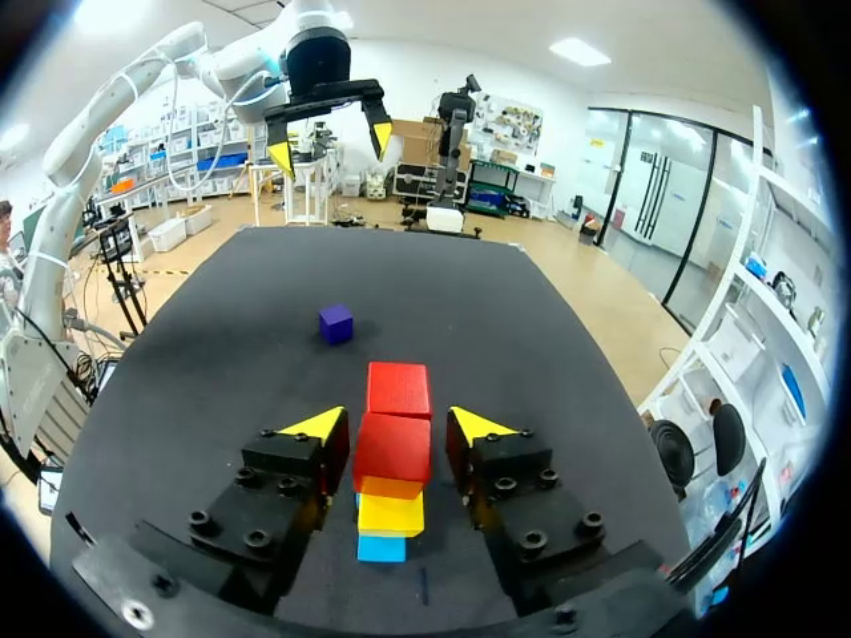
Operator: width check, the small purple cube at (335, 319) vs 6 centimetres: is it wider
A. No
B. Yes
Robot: A.
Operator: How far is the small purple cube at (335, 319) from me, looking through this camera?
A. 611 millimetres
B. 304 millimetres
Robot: B.
